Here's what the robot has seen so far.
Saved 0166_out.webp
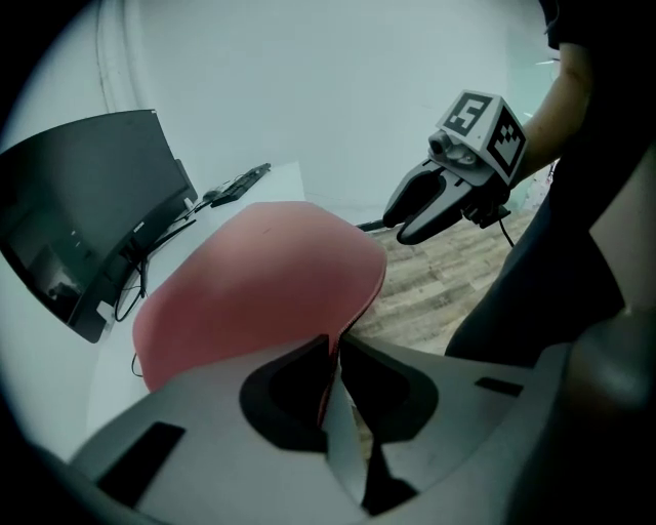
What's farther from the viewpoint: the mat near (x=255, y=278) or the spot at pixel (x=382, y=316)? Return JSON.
{"answer": "spot at pixel (x=382, y=316)"}
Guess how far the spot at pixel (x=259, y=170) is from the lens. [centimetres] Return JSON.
{"answer_cm": 65.4}
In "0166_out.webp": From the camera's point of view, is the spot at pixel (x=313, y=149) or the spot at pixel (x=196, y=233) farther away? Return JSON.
{"answer": "spot at pixel (x=313, y=149)"}
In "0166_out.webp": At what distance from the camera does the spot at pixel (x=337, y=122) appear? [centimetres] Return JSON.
{"answer_cm": 75.1}
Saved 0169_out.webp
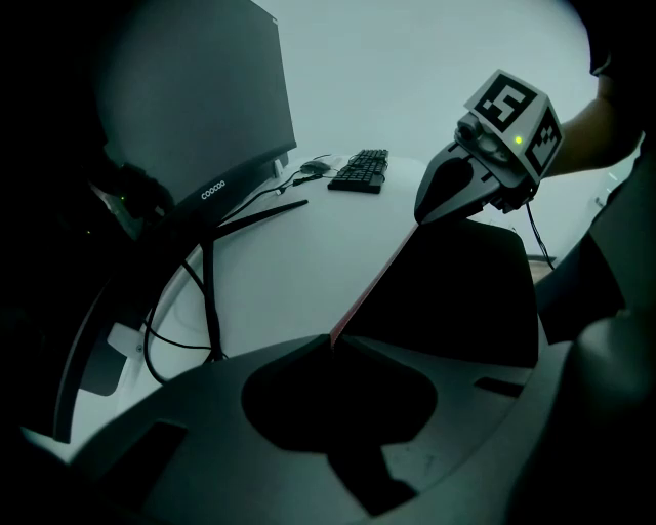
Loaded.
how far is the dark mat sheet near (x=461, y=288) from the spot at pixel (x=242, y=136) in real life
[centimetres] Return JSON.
{"answer_cm": 38.2}
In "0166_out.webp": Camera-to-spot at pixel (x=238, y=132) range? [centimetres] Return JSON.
{"answer_cm": 64.0}
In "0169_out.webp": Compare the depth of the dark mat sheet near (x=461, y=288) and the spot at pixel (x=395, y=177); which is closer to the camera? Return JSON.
{"answer": "dark mat sheet near (x=461, y=288)"}
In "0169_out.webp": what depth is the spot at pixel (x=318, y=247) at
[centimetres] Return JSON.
{"answer_cm": 23.3}
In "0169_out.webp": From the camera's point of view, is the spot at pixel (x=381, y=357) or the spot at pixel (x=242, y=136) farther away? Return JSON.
{"answer": "spot at pixel (x=242, y=136)"}
